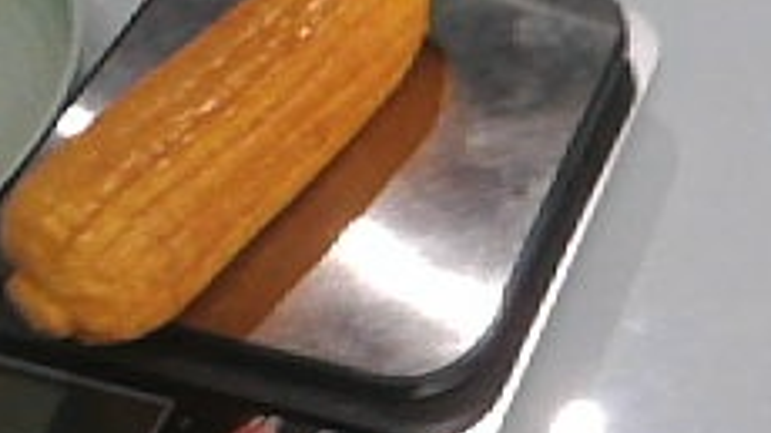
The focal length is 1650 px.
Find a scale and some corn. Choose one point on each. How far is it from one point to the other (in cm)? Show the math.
Scale: pixel (340, 384), depth: about 38.2 cm
Corn: pixel (129, 216), depth: about 36.2 cm
Gap across the image: about 5.8 cm
Depth gap = 38.2 - 36.2 = 2.0 cm
Distance = sqrt(gap across the image^2 + depth gap^2) = sqrt(5.8^2 + 2.0^2) = 6.1 cm
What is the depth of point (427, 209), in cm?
40.6
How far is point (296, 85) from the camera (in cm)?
39.0
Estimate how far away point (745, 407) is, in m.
0.407
